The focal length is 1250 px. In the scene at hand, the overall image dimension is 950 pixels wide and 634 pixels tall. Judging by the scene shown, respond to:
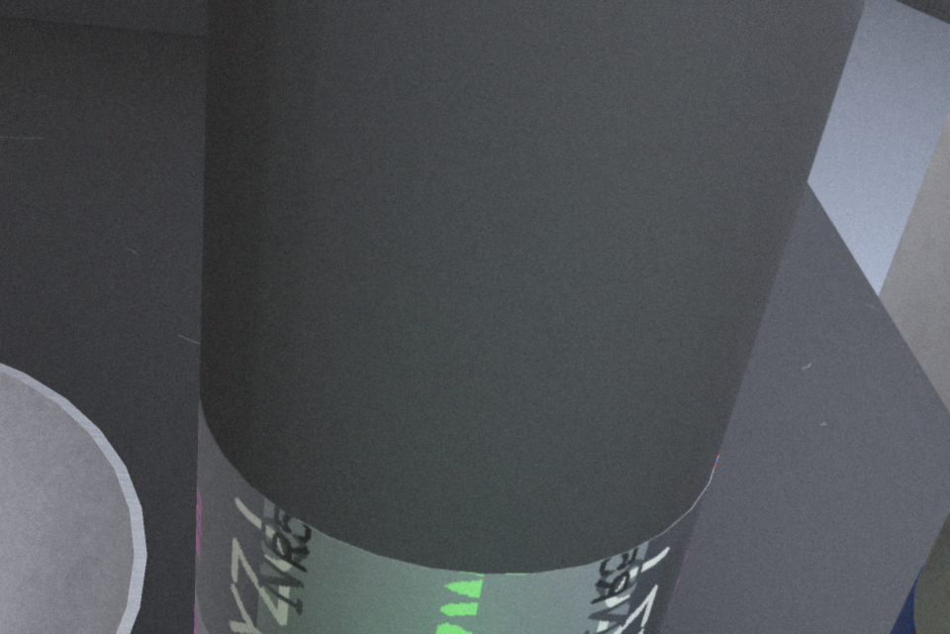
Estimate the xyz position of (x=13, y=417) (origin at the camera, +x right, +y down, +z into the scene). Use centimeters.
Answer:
(-13.0, 2.8, 35.1)

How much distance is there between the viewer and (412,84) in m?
0.138

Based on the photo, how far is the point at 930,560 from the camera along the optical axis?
0.619 ft

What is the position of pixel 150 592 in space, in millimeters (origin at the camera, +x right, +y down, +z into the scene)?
(-95, 81, 366)

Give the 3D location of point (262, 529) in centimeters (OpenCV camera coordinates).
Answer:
(-3.2, 3.2, 18.7)

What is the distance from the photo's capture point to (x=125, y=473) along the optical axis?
0.323 m

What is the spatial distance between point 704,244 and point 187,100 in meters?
0.521

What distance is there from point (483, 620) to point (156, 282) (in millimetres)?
345

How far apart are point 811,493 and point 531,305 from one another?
0.322 metres

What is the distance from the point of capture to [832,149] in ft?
7.333

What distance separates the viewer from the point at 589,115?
0.137 meters

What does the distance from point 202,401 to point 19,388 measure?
0.173 metres

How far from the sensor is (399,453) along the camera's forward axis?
0.543 feet

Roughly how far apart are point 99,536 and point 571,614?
0.585 ft

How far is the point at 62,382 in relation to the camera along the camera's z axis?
438mm

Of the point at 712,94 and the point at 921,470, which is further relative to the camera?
the point at 921,470

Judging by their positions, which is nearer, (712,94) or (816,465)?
(712,94)

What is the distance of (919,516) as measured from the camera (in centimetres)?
44.3

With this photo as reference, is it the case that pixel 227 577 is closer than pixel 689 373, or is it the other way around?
pixel 689 373

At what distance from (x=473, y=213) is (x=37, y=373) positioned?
0.335 m

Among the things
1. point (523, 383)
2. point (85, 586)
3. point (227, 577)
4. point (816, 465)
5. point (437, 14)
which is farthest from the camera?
point (816, 465)

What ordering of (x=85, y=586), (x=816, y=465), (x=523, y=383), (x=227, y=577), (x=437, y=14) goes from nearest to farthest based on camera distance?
(x=437, y=14), (x=523, y=383), (x=227, y=577), (x=85, y=586), (x=816, y=465)

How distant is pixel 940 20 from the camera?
293.0 centimetres
